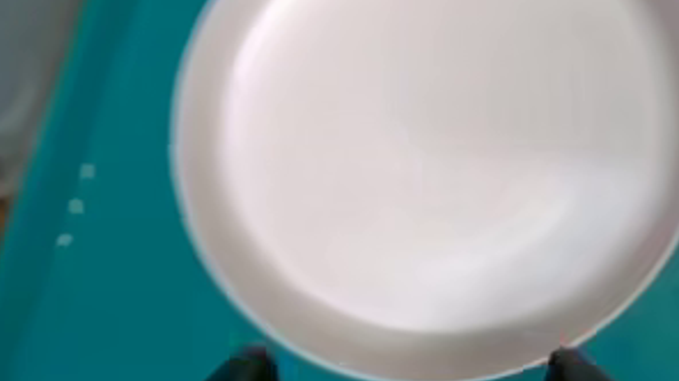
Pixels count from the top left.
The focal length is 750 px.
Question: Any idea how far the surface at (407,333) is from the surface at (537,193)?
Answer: roughly 0.065m

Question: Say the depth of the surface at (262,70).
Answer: I'd say 0.288m.

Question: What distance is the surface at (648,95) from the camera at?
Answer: Roughly 0.245m.

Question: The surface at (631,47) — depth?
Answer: Estimated at 0.249m.

